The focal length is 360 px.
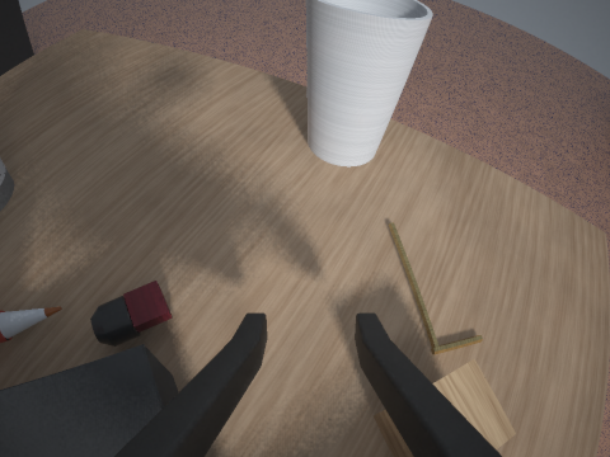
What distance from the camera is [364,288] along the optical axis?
0.592 ft

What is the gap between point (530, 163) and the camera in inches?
56.91

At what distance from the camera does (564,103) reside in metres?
1.995

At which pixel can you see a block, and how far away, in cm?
(468, 400), 11.2 cm

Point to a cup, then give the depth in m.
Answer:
[357,71], 0.173 m

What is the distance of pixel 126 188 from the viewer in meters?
0.208

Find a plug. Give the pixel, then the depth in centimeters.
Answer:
[130, 315], 14.4 centimeters

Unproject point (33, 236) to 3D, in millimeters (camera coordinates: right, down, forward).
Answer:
(-169, 5, 178)

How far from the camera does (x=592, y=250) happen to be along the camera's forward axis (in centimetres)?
21.3

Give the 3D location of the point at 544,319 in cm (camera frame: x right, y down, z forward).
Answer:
(14.3, 5.4, 17.5)

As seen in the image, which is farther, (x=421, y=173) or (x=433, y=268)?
(x=421, y=173)

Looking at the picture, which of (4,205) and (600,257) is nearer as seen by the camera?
(4,205)

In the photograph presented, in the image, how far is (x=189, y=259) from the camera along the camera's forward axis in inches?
7.14

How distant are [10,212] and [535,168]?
1.811 metres

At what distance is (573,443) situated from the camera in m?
0.128

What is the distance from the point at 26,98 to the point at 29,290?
246 millimetres

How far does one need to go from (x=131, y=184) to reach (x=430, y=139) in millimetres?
224

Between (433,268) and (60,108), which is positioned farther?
(60,108)

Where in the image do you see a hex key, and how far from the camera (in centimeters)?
(422, 305), 17.3 centimeters

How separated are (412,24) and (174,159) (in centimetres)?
16.9

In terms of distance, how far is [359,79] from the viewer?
0.177m
